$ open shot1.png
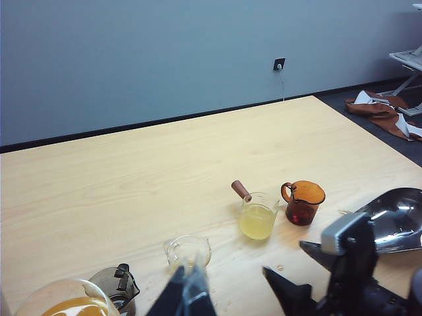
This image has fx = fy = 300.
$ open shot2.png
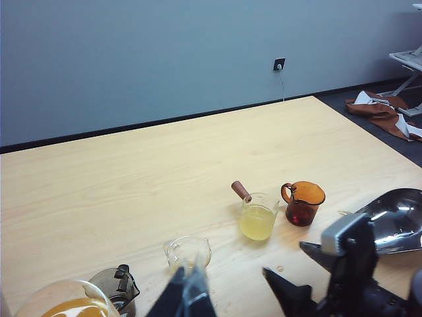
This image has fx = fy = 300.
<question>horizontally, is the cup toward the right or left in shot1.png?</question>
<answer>right</answer>
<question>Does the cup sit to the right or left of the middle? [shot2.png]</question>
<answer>right</answer>
